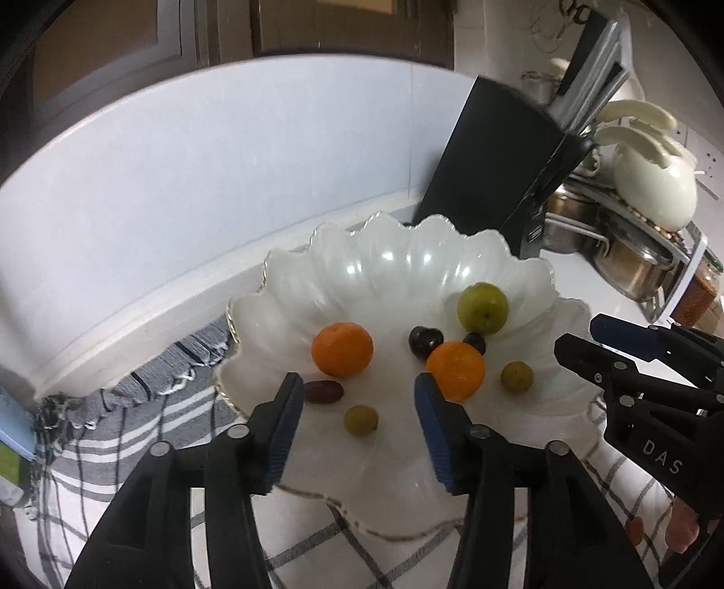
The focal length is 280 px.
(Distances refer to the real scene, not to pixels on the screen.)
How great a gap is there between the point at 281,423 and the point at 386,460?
0.11 meters

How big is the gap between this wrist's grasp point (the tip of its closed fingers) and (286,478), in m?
0.06

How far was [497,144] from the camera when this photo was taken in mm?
213

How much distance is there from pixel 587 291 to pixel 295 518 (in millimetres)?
430

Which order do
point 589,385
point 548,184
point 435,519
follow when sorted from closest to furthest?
1. point 435,519
2. point 589,385
3. point 548,184

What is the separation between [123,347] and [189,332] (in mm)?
82

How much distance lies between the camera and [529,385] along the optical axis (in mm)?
185

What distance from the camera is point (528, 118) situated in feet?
0.56

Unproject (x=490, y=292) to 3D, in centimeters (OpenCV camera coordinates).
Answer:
(11.2, -1.4, 21.9)

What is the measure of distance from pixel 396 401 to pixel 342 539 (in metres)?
0.11

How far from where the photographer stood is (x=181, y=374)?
0.22m

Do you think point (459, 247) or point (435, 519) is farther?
point (459, 247)

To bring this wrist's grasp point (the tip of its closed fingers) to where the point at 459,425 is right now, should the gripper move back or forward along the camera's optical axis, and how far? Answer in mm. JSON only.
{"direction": "back", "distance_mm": 49}

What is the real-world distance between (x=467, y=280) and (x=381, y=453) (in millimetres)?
189

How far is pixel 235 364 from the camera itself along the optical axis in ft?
0.54

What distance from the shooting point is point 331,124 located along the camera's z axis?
248mm

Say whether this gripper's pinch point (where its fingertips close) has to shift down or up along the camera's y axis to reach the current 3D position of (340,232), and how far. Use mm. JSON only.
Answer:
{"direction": "up", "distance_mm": 110}

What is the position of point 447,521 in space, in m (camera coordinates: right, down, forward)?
(0.041, 0.098, 0.096)

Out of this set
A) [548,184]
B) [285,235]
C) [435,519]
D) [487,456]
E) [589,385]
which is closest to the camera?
[487,456]

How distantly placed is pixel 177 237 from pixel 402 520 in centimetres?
27.9

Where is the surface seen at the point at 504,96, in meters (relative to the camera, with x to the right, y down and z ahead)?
(0.135, -0.197, 0.177)

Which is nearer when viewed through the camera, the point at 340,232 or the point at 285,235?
the point at 340,232

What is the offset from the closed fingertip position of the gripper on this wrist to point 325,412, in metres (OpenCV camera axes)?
(-0.024, 0.041, 0.062)

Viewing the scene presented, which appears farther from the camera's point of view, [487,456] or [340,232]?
[340,232]

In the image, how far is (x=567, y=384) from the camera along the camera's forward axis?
0.16m

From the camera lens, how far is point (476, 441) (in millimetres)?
71

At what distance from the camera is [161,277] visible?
0.23m
